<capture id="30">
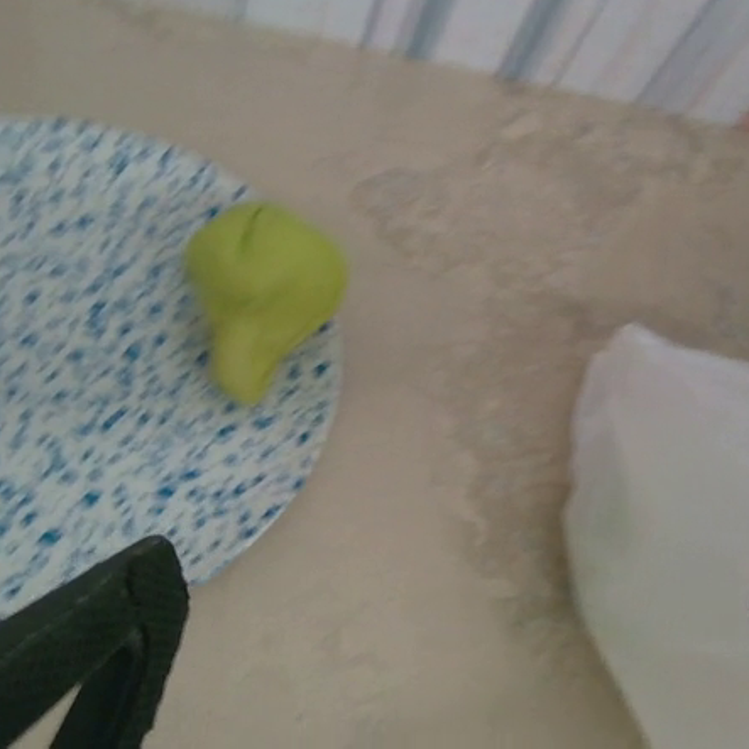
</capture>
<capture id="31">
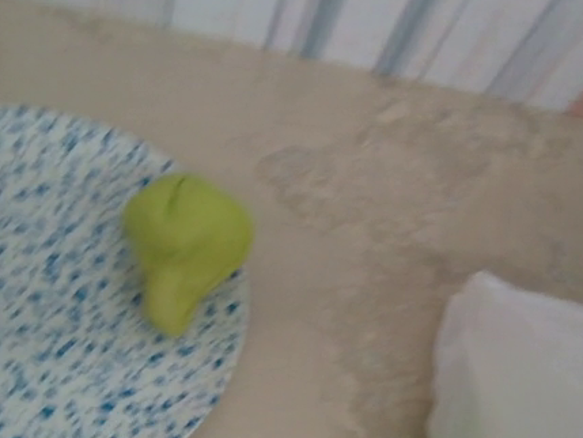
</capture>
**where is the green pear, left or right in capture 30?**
Left.

